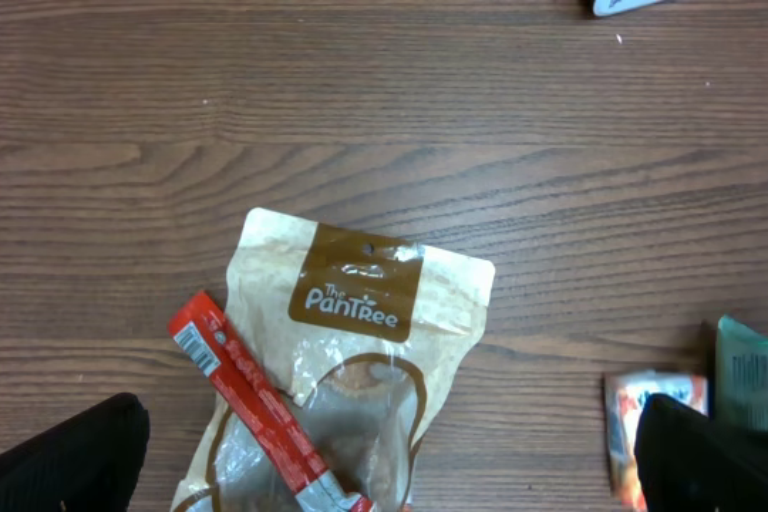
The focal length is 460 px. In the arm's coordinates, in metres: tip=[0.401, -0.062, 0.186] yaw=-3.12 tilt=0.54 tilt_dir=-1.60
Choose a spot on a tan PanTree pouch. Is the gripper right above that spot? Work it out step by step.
Tan PanTree pouch: pixel (356, 310)
Spot straight below the gripper: (374, 343)
Offset right in the image ≈ -0.010 m
Offset up in the image ≈ 0.018 m
Image right, in the arm's axes = (cos(yaw), sin(yaw)) = (cos(-3.12), sin(-3.12)) = (-1.000, -0.022)
Image up, in the arm's axes = (-sin(yaw), cos(yaw)) = (0.022, -1.000)
Move = offset right * image right + offset up * image up = -0.010 * (-1.000, -0.022) + 0.018 * (0.022, -1.000) = (0.010, -0.018) m
Goal = tip + move = (0.401, -0.062) + (0.010, -0.018) = (0.411, -0.080) m
Length of the move = sqrt(0.010^2 + (-0.018)^2) = 0.021 m
Lined up (within 0.02 m)? 0.021 >= 0.02, so no
